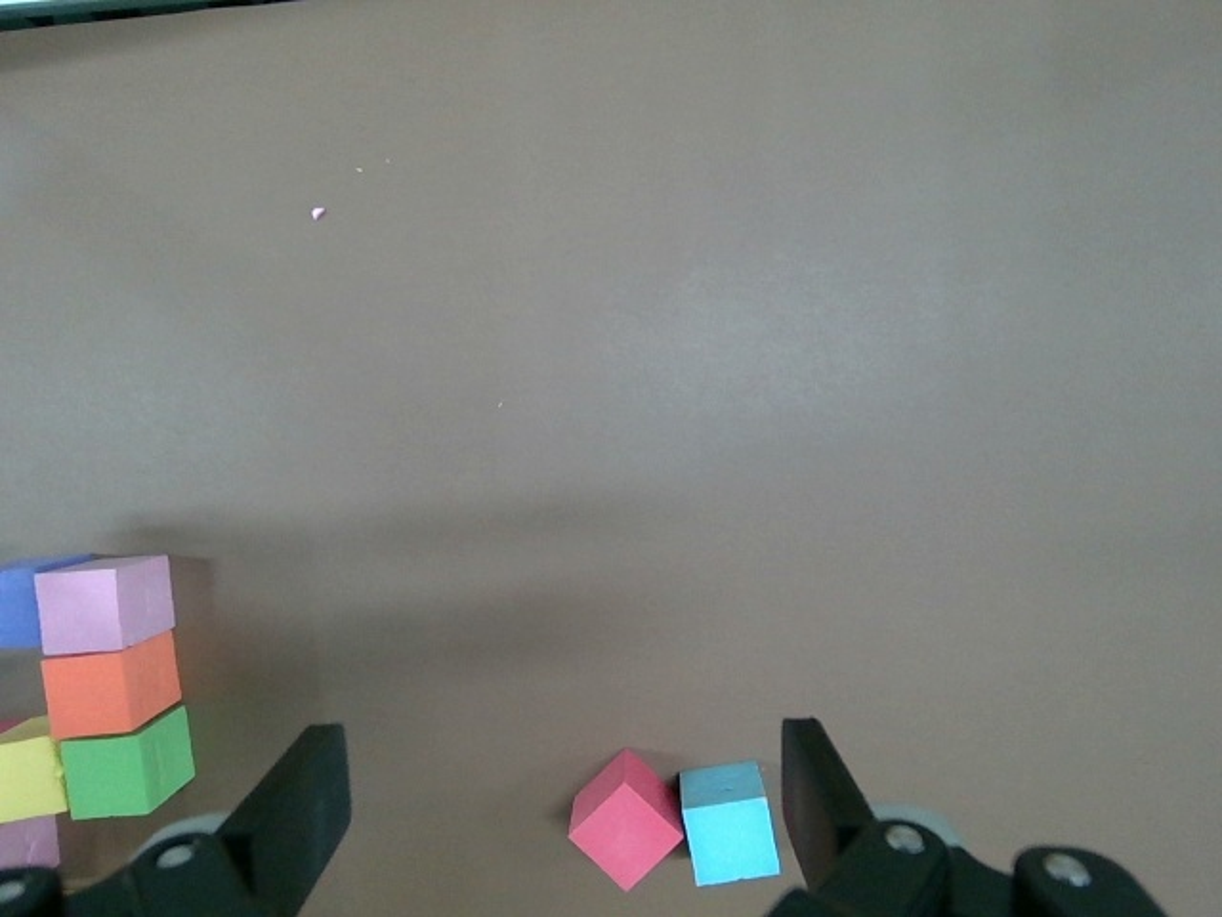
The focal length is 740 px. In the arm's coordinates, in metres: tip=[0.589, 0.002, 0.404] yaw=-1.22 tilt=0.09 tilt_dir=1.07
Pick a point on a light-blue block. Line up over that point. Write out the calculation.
Light-blue block: pixel (728, 820)
Going straight down, the gripper lands at: (628, 514)
Offset right in the picture: about 0.072 m
Offset up in the picture: about -0.215 m
Picture right, in the arm's axes = (cos(yaw), sin(yaw)) = (cos(-1.22), sin(-1.22)) = (0.344, -0.939)
Picture up, in the arm's axes = (-sin(yaw), cos(yaw)) = (0.939, 0.344)
Move = offset right * picture right + offset up * picture up = 0.072 * (0.344, -0.939) + (-0.215) * (0.939, 0.344) = (-0.177, -0.142) m
Target = tip + move = (0.589, 0.002) + (-0.177, -0.142) = (0.412, -0.140) m
Length of the move = sqrt((-0.177)^2 + (-0.142)^2) = 0.227 m
Lined up before the move (within 0.02 m)? 0.227 >= 0.02, so no
